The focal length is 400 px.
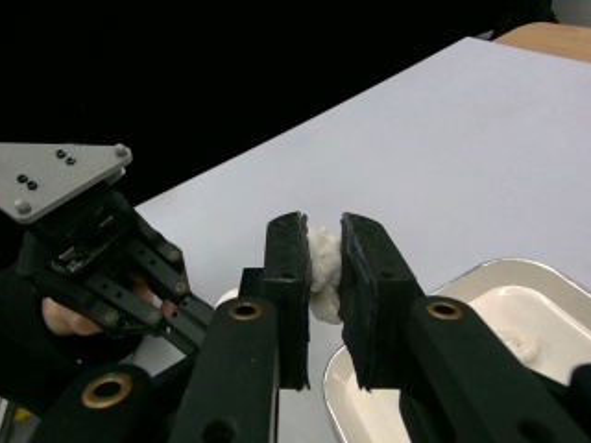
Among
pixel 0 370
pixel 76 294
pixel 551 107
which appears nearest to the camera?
pixel 76 294

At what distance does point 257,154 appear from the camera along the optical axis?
0.510 m

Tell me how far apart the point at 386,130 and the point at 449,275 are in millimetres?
215

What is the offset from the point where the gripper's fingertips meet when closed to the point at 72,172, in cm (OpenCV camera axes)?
(-11.9, -3.1, 8.8)

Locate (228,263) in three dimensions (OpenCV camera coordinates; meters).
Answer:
(-0.063, 0.039, 0.372)

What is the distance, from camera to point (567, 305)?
8.88 inches

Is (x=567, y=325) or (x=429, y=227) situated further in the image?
(x=429, y=227)

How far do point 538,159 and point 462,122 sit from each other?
9.3cm

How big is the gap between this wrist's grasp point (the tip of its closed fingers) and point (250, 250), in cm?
26.7

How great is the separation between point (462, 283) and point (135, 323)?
7.69 inches

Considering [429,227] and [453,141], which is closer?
[429,227]

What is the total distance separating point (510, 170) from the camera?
1.081 ft

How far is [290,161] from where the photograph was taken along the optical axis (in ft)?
1.531

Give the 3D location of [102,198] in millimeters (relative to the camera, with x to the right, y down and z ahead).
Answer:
(-104, -12, 214)

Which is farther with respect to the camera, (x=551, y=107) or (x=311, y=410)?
(x=551, y=107)

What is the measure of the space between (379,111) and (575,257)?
0.924 ft

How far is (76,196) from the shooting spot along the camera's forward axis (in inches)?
8.19

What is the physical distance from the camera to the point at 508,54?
18.43 inches

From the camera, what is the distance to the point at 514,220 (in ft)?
0.955

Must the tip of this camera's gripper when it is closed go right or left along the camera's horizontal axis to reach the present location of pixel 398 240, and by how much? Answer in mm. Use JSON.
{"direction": "right", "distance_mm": 74}

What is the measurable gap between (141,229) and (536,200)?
0.277 m

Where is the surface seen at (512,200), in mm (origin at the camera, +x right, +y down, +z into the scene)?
(163, -16, 305)

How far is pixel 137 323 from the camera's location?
221 mm

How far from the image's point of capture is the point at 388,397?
22.9 cm

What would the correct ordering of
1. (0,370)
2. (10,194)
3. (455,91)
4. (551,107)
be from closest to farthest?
(10,194) → (0,370) → (551,107) → (455,91)

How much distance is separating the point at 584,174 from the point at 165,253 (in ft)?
0.991

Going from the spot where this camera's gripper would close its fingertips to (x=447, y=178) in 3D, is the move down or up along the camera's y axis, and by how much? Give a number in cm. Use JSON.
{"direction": "up", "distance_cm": 4.4}
